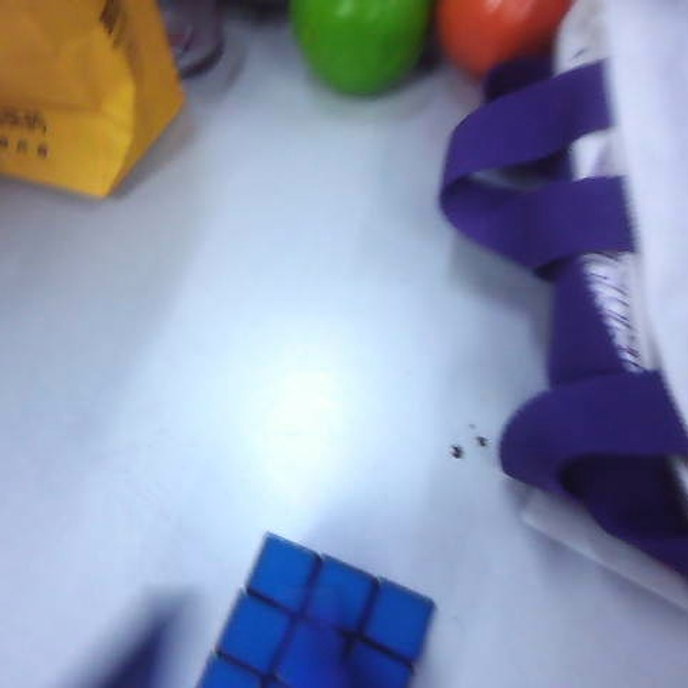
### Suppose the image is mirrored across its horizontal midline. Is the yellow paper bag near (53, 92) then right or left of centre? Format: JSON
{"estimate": "left"}

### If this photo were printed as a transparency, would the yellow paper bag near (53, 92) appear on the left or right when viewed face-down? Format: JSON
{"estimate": "right"}

